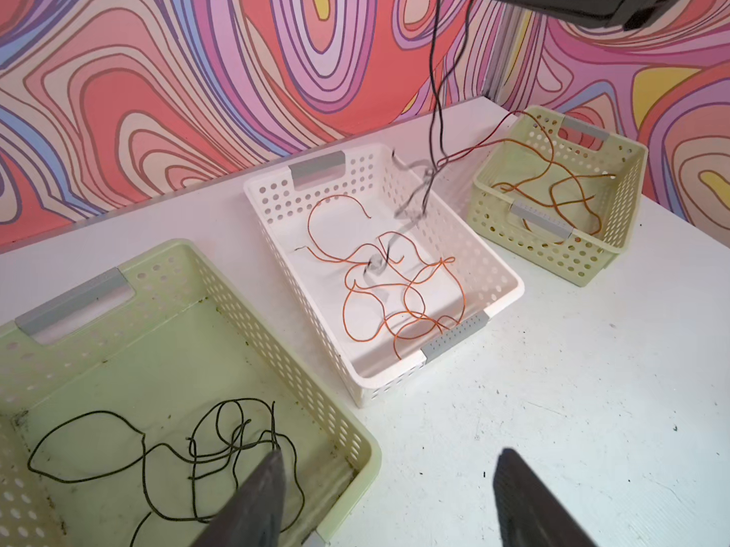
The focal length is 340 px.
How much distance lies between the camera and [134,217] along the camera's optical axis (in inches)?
20.04

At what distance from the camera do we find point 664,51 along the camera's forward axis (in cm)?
54.7

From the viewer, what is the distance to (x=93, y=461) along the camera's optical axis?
1.038ft

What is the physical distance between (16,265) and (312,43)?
0.491 meters

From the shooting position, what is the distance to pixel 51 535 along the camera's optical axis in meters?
0.277

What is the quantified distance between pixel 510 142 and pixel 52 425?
68.2 cm

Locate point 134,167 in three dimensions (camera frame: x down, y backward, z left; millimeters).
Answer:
(-143, -522, 332)

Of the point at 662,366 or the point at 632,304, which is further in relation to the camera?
the point at 632,304

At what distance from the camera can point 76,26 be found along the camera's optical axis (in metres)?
0.409

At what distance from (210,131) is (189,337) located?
1.049 feet

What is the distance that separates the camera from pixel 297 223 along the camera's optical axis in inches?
19.64

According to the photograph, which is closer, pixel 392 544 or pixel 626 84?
pixel 392 544

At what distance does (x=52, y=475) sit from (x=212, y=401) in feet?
0.421

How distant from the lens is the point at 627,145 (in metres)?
0.552

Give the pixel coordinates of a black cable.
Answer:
(432,78)

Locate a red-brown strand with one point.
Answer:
(480, 142)

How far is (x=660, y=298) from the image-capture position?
1.482ft

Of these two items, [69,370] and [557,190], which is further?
[557,190]

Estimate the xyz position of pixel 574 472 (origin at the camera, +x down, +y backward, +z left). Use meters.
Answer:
(0.185, -0.319, -0.208)
